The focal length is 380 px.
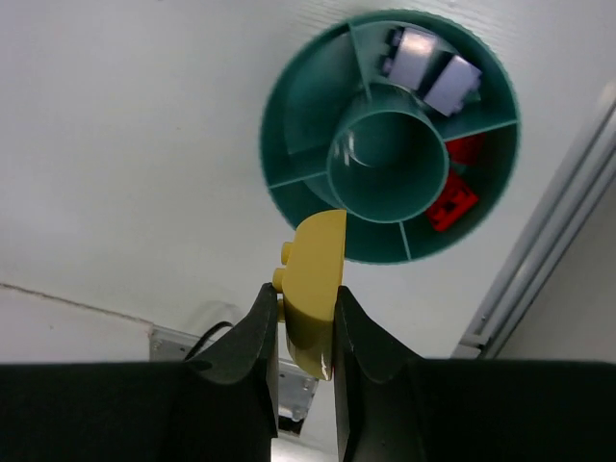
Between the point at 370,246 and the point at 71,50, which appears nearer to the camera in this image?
the point at 370,246

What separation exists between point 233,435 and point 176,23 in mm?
313

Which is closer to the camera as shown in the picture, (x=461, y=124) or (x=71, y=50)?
(x=461, y=124)

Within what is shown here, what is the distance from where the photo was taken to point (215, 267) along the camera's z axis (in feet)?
1.27

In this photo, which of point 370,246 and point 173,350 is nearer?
point 370,246

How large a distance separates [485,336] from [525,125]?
0.769 ft

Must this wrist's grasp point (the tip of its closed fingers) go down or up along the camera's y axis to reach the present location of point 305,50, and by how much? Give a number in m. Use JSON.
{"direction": "up", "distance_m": 0.122}

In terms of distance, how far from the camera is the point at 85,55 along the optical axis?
0.30 metres

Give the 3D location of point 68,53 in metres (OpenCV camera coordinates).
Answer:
(-0.200, -0.148, 0.303)

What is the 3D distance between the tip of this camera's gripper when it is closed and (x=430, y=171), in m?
0.11

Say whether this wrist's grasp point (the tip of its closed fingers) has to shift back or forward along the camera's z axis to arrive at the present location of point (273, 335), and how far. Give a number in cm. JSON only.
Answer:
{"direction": "back", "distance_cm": 5.4}

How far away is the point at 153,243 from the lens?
383 mm

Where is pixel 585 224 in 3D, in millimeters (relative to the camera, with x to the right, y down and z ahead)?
(254, -10, 352)

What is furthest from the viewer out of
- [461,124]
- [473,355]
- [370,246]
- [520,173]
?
[473,355]

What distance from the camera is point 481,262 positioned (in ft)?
1.14

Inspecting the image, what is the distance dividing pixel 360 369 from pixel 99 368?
4.6 cm

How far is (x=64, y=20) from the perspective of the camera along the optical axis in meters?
0.29

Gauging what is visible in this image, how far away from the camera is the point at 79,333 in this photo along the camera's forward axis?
0.45 metres

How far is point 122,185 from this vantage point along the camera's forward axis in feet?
1.17

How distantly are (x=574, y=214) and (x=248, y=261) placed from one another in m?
0.31

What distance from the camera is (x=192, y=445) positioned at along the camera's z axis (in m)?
0.04

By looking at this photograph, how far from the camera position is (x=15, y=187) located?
0.37 meters

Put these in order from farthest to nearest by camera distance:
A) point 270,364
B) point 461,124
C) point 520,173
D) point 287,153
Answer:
point 520,173
point 287,153
point 461,124
point 270,364

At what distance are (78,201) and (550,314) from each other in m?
0.48

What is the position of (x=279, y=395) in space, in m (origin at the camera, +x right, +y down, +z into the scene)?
(-0.008, 0.035, 0.082)

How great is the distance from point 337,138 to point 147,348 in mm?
376

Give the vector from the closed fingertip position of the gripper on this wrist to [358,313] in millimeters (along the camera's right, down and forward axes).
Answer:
(15, 1, -40)
